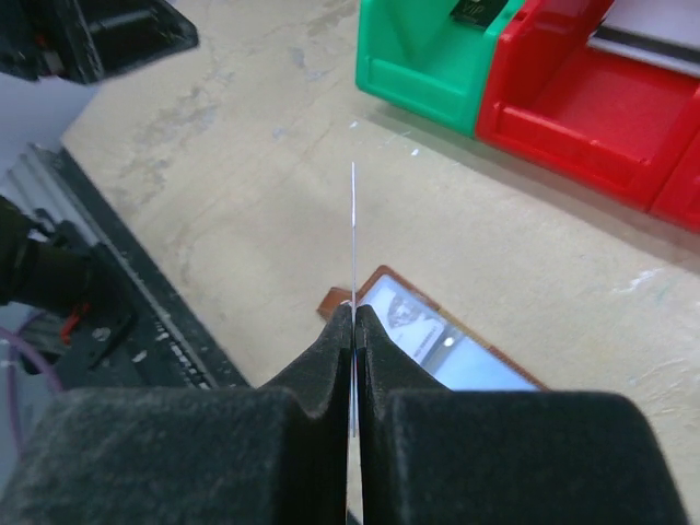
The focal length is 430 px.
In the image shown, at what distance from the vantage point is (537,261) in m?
0.29

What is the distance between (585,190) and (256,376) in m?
0.28

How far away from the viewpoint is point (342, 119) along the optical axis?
396mm

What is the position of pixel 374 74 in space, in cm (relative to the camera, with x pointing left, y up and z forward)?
(-1.4, 15.6, 34.6)

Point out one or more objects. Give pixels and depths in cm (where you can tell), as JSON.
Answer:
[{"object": "holder", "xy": [438, 340], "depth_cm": 28.7}, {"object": "card", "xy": [352, 219]}]

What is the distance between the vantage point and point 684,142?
215 millimetres

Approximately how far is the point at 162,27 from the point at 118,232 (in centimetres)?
29.5

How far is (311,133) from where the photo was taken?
40.6 cm

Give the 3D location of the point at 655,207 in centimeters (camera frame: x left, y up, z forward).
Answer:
(-16.8, 3.4, 23.9)

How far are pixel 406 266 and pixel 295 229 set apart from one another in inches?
4.32

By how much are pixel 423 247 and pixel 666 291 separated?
15.4 centimetres

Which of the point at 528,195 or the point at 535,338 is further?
the point at 528,195

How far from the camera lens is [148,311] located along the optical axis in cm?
41.1

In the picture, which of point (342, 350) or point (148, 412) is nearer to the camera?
point (148, 412)

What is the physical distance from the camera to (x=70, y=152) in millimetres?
573

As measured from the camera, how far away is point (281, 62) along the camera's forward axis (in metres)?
0.46

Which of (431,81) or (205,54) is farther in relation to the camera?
(205,54)

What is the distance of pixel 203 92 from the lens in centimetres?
49.5
